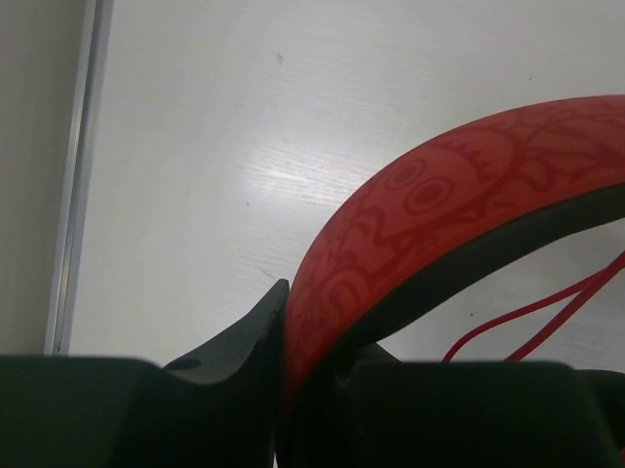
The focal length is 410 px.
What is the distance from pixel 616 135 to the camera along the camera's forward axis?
0.06m

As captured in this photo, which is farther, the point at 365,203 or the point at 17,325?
the point at 17,325

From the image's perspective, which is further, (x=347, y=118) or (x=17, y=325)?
(x=17, y=325)

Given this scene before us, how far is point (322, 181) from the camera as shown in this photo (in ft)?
1.05

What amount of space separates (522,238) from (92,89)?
1.308ft

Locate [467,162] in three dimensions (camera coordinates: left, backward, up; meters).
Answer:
(-0.026, -0.069, 0.012)

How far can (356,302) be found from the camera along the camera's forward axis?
0.07 metres

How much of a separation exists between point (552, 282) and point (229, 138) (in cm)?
26.8

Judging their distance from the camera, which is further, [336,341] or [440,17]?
[440,17]

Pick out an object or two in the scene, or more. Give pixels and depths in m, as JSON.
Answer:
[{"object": "headband", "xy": [433, 206], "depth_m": 0.068}]

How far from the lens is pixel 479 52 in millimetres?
288

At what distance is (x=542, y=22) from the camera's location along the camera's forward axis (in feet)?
0.91

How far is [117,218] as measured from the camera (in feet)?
1.19

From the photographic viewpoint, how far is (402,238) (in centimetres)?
6.8

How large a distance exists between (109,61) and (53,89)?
65 millimetres

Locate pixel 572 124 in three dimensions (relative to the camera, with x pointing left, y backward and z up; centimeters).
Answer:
(-4.3, -6.6, 1.8)

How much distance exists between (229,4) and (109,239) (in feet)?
0.73

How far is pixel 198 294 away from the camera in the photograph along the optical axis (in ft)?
1.15
